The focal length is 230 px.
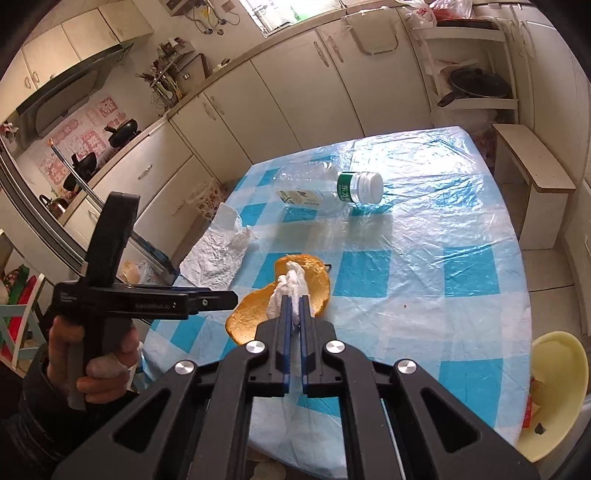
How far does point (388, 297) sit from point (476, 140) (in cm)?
90.6

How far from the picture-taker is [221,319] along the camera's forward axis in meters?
0.271

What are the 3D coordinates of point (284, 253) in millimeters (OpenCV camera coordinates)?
(-15, 8, 300)

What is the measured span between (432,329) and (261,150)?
137.2 cm

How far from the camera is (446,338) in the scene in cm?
14.3

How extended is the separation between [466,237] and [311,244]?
0.613 feet

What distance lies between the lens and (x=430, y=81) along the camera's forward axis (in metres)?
0.637

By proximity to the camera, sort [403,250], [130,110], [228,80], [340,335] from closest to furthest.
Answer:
[340,335] → [403,250] → [228,80] → [130,110]

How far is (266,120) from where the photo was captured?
3.685 feet

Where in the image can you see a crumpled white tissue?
[292, 286]

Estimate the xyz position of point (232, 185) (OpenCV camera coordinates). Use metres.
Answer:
(-0.472, -0.468, 1.616)

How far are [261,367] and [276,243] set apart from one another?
0.251 metres

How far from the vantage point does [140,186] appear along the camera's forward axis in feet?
3.548

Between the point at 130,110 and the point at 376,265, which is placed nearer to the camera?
the point at 376,265

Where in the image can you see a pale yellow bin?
(554, 373)

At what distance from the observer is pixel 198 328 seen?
0.277 m

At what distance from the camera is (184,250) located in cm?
139.0

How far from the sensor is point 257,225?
37.3 cm

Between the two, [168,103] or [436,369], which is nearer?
[436,369]
